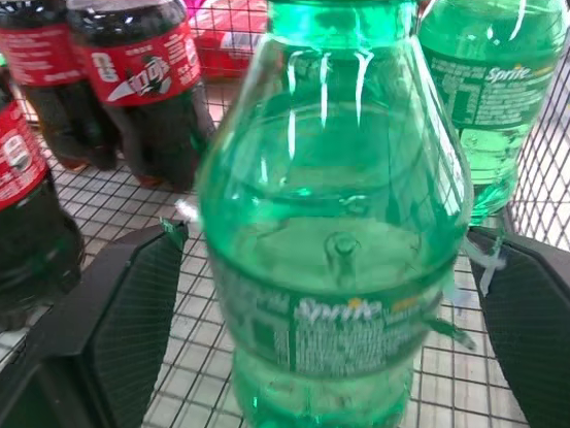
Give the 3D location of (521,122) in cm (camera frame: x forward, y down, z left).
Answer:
(18.3, -4.2, -10.7)

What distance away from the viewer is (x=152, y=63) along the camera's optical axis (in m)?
0.215

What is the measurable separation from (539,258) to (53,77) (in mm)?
265

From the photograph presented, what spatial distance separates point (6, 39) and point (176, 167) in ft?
0.379

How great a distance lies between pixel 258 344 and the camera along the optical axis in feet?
0.301

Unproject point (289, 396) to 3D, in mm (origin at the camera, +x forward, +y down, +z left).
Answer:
(107, 48, -1)

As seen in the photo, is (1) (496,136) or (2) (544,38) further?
(1) (496,136)

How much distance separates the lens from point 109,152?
0.286 metres

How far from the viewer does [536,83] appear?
6.70 inches

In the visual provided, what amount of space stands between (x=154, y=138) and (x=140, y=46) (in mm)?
53

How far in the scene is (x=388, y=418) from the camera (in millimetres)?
126

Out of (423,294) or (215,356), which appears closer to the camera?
(423,294)

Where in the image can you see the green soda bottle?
(336, 225)

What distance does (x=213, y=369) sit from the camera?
0.591 ft

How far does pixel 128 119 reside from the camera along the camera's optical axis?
22.9 cm

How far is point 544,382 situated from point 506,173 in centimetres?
16.2

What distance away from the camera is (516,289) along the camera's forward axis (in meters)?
0.077

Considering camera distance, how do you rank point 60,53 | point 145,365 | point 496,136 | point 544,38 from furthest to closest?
point 60,53, point 496,136, point 544,38, point 145,365
